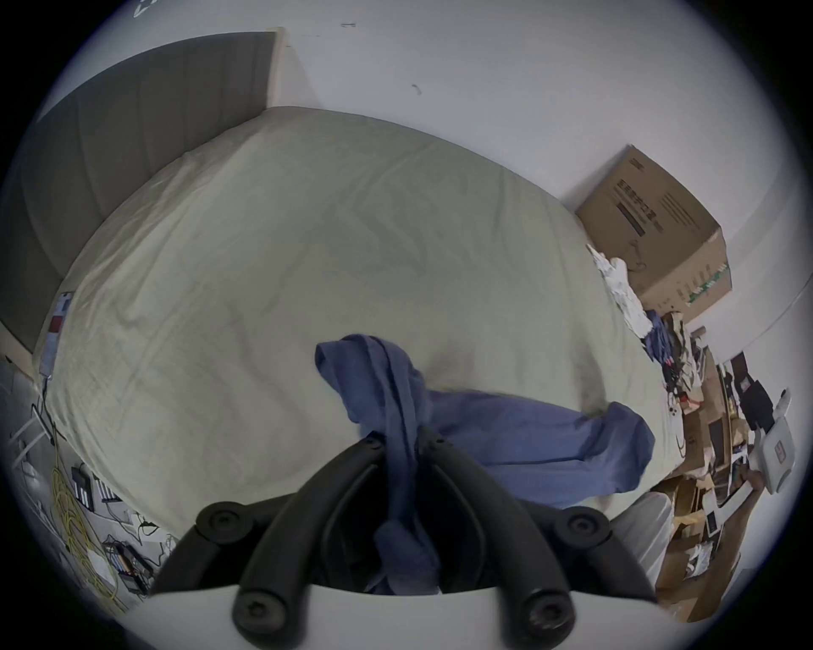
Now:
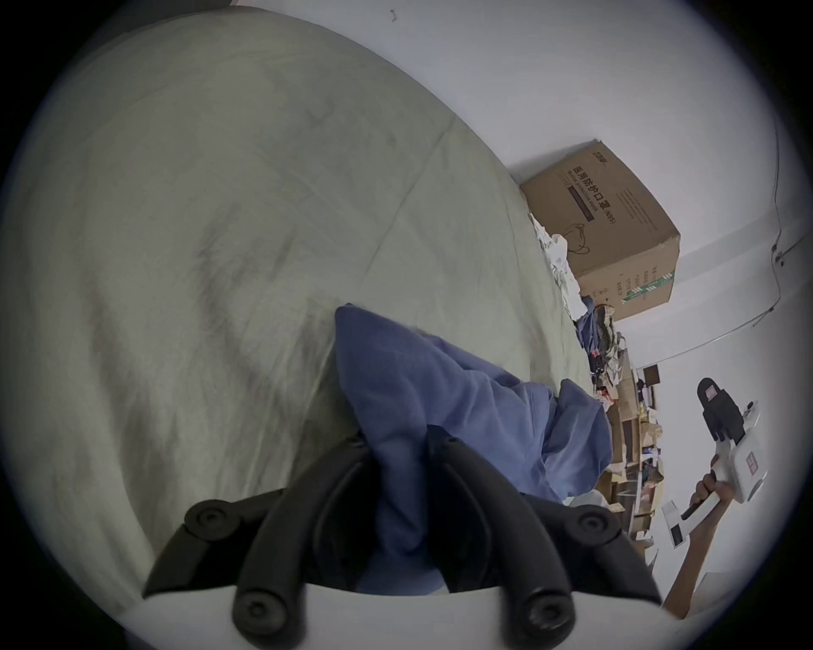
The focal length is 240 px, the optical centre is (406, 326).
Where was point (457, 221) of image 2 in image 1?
[516, 304]
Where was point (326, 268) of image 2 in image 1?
[449, 367]
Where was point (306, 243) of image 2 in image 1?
[438, 357]
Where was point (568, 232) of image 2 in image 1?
[625, 251]
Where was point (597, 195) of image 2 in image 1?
[643, 207]
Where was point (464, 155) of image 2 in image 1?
[517, 223]
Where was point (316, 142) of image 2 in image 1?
[423, 286]
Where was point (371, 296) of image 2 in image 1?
[471, 375]
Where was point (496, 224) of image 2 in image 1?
[550, 285]
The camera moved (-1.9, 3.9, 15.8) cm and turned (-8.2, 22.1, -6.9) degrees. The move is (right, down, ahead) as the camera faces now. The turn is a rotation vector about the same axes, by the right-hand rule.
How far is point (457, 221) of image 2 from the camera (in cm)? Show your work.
Match in image 1: (516, 304)
Lens distortion: too large to triangulate
Depth ~ 25.3 cm
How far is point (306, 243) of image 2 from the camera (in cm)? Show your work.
Match in image 1: (438, 357)
Lens distortion: too large to triangulate
Depth ~ 11.8 cm
